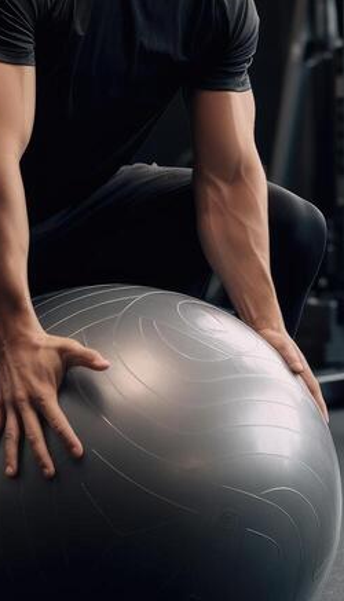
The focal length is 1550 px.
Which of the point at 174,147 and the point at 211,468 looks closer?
the point at 211,468

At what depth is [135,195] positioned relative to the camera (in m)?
2.20

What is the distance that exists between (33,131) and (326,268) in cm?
293

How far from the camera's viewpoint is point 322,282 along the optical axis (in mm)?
4885

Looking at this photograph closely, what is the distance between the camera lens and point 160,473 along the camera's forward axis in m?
1.65

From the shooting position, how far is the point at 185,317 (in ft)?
5.88

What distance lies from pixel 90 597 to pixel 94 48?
72cm

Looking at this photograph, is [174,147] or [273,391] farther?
[174,147]

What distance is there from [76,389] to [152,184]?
0.60m

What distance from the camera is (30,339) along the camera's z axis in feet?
5.60

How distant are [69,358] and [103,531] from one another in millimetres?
191

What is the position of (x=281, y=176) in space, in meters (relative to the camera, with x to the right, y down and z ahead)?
(0.34, -0.38, 4.82)

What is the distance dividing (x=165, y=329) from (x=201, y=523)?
230mm

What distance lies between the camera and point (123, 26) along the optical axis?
2003 mm

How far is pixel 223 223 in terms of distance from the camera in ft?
6.82

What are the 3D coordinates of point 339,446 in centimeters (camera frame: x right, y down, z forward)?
(40, 35, 378)

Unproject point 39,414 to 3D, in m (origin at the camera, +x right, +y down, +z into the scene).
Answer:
(-0.14, 0.12, 1.68)

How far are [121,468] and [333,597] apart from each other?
91cm

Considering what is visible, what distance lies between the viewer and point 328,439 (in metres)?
1.85

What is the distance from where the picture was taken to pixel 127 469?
165 centimetres
